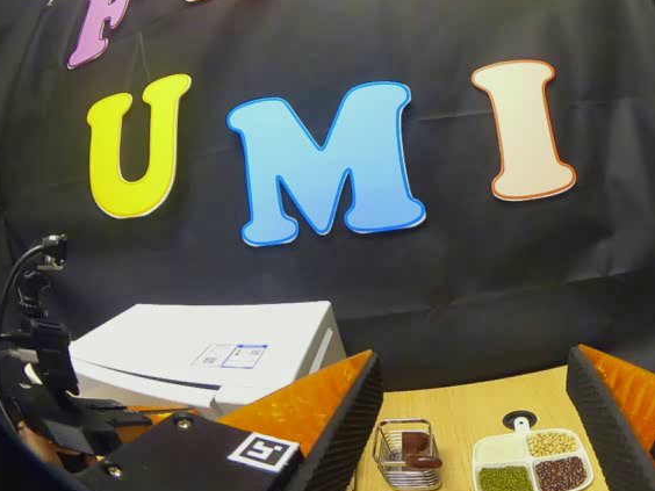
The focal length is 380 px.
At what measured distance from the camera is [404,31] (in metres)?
0.614

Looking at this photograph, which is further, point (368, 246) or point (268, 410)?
point (368, 246)

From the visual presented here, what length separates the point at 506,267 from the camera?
25.45 inches

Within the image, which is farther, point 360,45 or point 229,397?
point 360,45

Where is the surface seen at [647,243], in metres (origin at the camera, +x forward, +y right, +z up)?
(0.530, 0.613, -0.015)

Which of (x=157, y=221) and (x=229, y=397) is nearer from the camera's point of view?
(x=229, y=397)

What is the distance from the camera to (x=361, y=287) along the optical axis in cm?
71.3

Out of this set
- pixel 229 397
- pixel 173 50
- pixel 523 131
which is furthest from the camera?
pixel 173 50

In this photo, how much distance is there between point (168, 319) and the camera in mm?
622

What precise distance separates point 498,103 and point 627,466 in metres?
0.704

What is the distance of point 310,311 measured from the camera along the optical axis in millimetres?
598

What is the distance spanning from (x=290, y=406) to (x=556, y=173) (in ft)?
2.239

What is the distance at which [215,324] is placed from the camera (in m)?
0.585

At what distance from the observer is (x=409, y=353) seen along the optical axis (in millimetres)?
705

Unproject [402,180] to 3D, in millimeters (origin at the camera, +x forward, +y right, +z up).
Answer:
(669, 137, 136)

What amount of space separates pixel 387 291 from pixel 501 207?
28.6 cm

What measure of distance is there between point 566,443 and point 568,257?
1.355 feet

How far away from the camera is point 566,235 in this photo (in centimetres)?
60.5

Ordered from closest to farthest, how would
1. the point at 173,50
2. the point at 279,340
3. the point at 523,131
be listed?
1. the point at 279,340
2. the point at 523,131
3. the point at 173,50

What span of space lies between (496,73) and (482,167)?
8.60 inches

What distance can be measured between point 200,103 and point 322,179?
0.323 m

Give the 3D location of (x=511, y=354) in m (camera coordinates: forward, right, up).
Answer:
(0.660, 0.350, -0.265)

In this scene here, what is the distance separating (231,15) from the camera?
651mm
